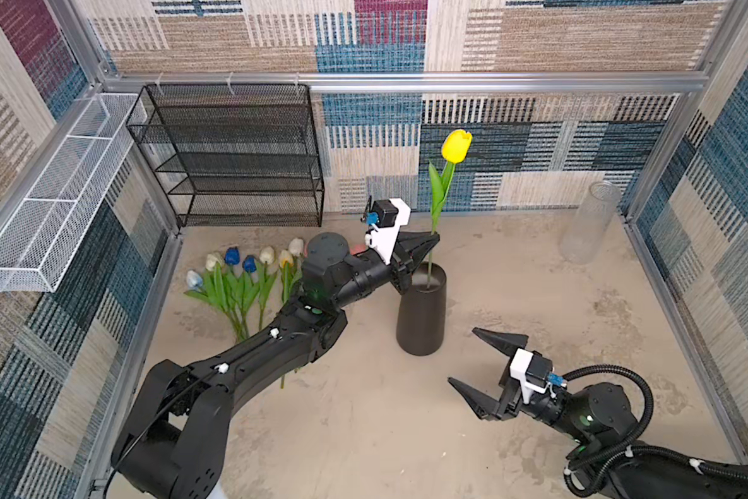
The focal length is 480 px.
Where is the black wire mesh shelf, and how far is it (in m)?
(223, 162), 1.139 m
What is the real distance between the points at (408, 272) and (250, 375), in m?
0.278
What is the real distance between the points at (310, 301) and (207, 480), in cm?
27.8
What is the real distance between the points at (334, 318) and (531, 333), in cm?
52.3
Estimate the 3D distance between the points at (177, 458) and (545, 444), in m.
0.657
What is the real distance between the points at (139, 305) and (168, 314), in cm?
10.9
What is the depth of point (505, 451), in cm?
86.0
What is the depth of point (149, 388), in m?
0.477
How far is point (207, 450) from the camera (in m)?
0.464
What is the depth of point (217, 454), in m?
0.483
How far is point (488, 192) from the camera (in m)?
1.246
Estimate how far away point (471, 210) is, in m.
1.293
